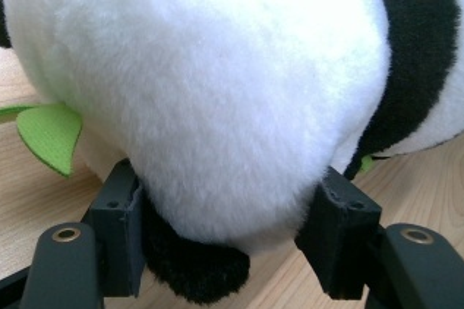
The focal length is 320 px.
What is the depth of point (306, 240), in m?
0.085
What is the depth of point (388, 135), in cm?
11.3
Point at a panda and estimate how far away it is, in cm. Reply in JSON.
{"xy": [245, 92], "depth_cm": 7.3}
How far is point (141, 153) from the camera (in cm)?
8.1
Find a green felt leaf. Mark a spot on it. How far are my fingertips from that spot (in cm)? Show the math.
Where the fingertips would meet: pixel (215, 181), depth: about 11.2 cm
Green felt leaf: pixel (50, 122), depth: about 9.0 cm
Forward = object depth - fingertip depth = 9.0 - 11.2 = -2.2 cm
Right of the fingertips: about -4.9 cm
Down from the fingertips: about -1.7 cm
Straight-line distance = sqrt(forward^2 + right^2 + down^2) = sqrt((-2.2)^2 + (-4.9)^2 + (-1.7)^2) = 5.6 cm
